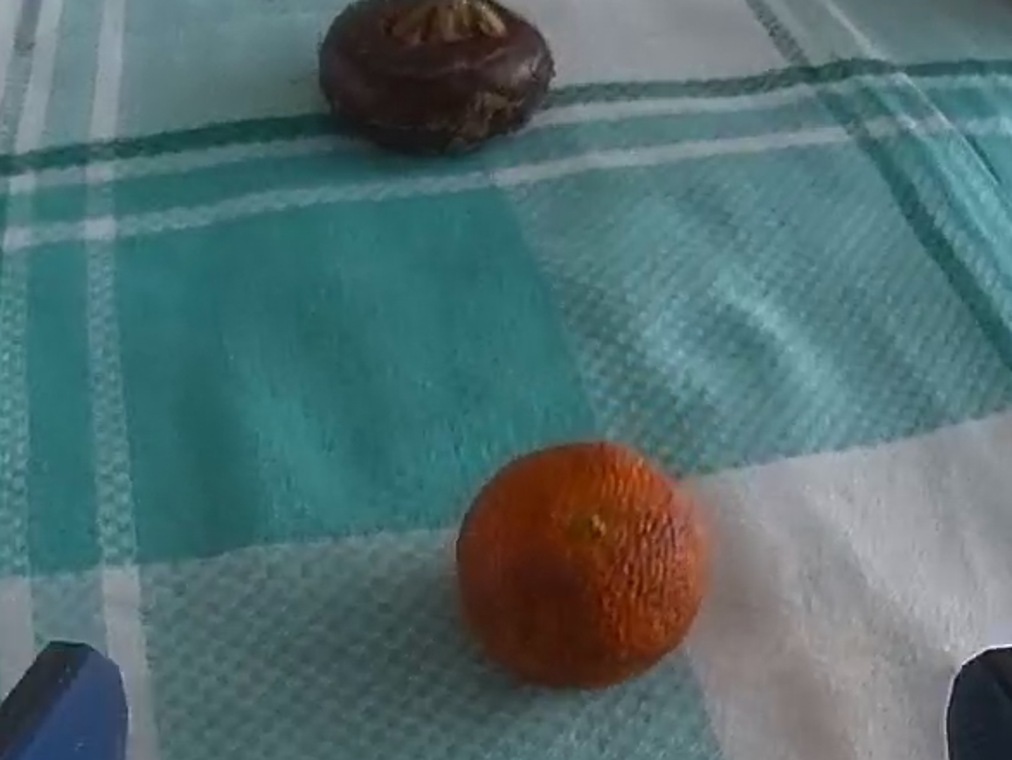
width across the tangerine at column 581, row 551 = 3.2 cm
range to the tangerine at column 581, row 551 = 12.6 cm
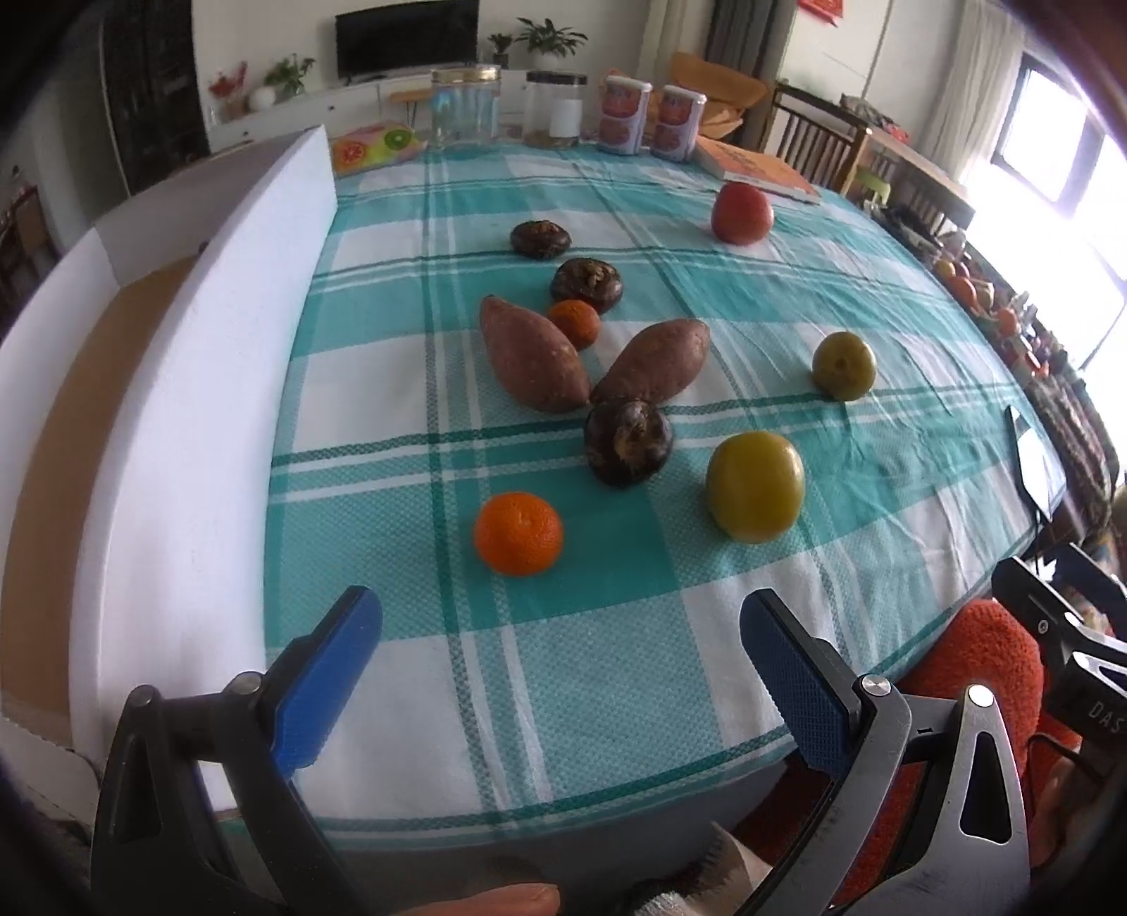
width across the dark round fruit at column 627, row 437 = 4.2 cm
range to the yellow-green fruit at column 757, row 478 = 16.8 cm
